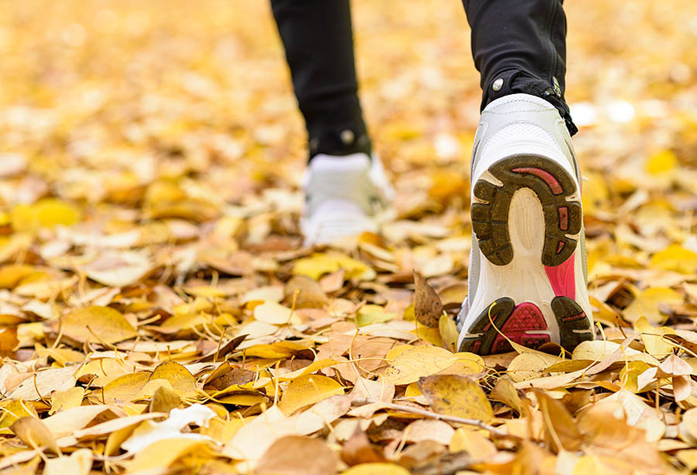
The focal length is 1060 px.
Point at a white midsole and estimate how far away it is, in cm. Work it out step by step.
Location: (525, 251)
Edge pixels: (527, 142), (530, 331)
Size in pixels = √((530 - 527)² + (331 - 142)²) = 189 px
Physical size ≈ 12.5 cm
Distance = focal length × physical size / size in pixels = 1060 × 12.5 / 189 = 70.1 cm
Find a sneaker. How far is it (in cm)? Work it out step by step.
Location: (524, 232)
Edge pixels: (524, 94), (526, 345)
Size in pixels = √((526 - 524)² + (345 - 94)²) = 251 px
Physical size ≈ 16.2 cm
Distance = focal length × physical size / size in pixels = 1060 × 16.2 / 251 = 68.4 cm
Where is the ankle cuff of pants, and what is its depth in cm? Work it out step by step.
Location: (530, 87)
Edge pixels: (490, 79), (568, 105)
Size in pixels = √((568 - 490)² + (105 - 79)²) = 82 px
Physical size ≈ 5.4 cm
Distance = focal length × physical size / size in pixels = 1060 × 5.4 / 82 = 69.8 cm
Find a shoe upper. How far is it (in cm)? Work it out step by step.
Location: (342, 196)
Edge pixels: (305, 240), (377, 158)
Size in pixels = √((377 - 305)² + (240 - 158)²) = 109 px
Physical size ≈ 10.7 cm
Distance = focal length × physical size / size in pixels = 1060 × 10.7 / 109 = 104.1 cm
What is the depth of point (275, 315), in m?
0.807
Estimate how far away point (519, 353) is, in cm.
72.0
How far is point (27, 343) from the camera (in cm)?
81.3
